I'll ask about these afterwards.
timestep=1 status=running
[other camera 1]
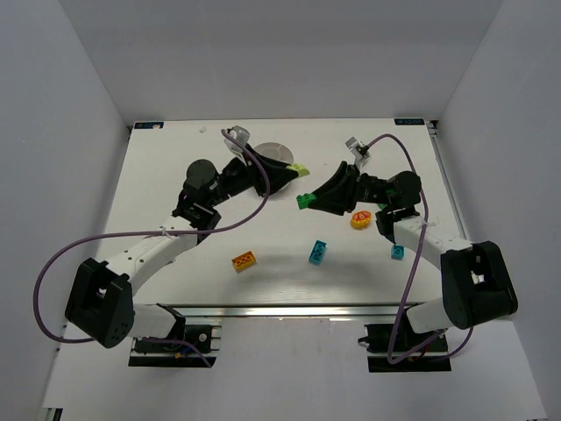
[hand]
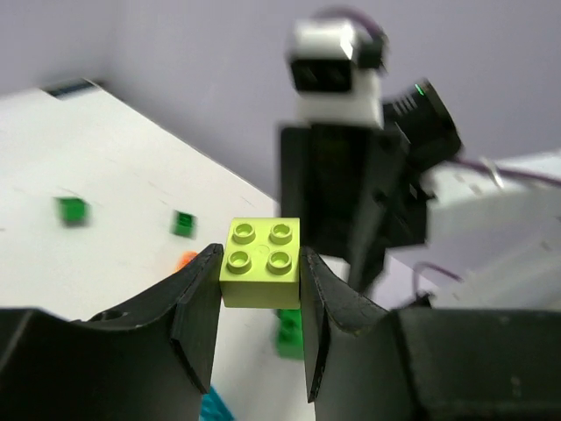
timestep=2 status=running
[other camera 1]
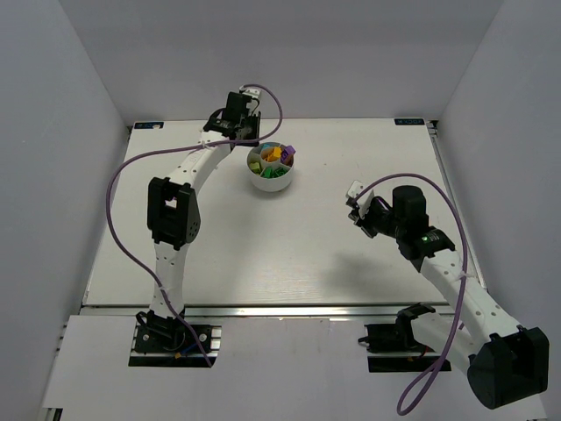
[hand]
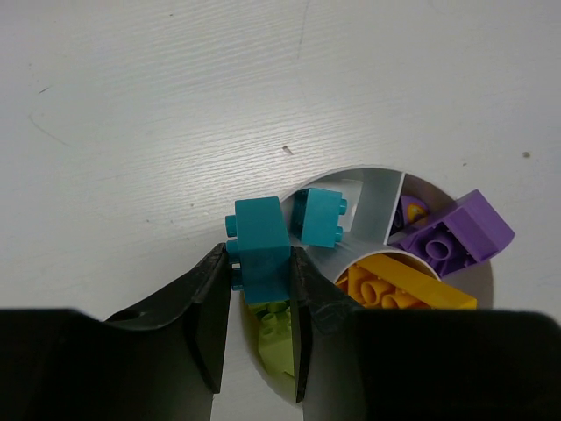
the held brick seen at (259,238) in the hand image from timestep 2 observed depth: 139 mm
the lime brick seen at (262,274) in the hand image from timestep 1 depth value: 134 mm
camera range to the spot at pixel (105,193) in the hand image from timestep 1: 543 mm
